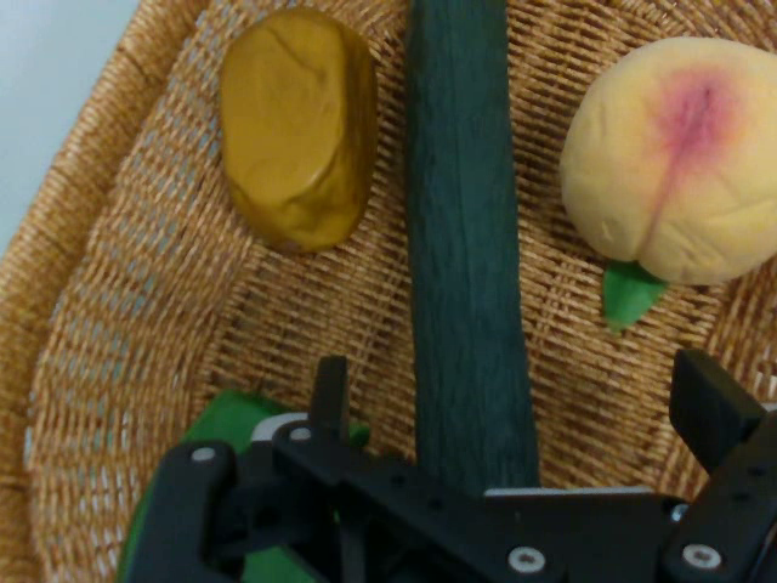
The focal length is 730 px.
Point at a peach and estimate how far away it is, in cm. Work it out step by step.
Pixel: (680, 170)
Edge pixels: (668, 39), (668, 281)
Apparent size = 281 - 39 = 242 px
Actual size ~ 7.4 cm
Distance = focal length * actual size / apparent size = 730 * 7.4 / 242 = 22.3 cm
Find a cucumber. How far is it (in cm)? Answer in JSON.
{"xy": [468, 219], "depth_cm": 23.2}
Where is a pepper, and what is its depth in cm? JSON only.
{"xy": [223, 424], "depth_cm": 21.3}
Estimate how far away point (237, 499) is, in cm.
12.9
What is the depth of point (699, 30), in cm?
29.1
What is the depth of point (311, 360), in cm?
28.0
